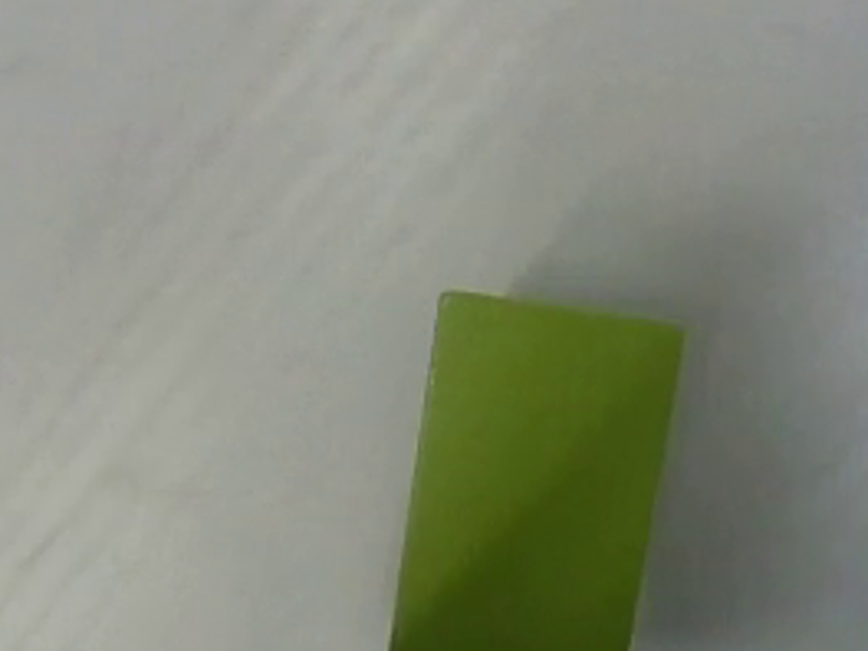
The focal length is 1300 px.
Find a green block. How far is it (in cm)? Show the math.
Pixel: (544, 399)
Edges: (406, 541), (640, 578)
Size in the image = √((640 − 406)² + (578 − 541)²) = 237 px
True size ≈ 2.4 cm
Distance from the camera = focal length × true size ÷ size in the image = 1300 × 2.4 ÷ 237 = 13.2 cm
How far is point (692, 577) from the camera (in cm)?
15.1
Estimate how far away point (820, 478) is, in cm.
14.5
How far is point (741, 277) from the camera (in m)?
0.14
